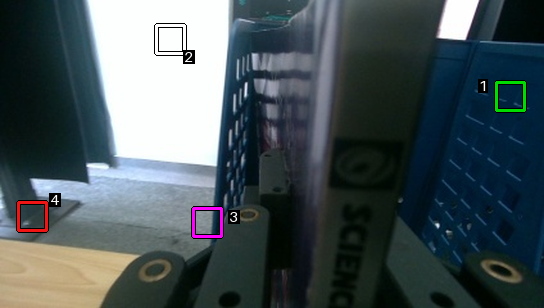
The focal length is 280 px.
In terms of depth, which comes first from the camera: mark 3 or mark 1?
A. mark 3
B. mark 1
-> B
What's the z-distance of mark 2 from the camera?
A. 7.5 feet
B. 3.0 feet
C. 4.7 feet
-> C
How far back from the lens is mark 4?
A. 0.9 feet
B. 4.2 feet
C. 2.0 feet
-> B
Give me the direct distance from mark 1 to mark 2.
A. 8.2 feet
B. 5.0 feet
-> B
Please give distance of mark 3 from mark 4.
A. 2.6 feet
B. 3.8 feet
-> A
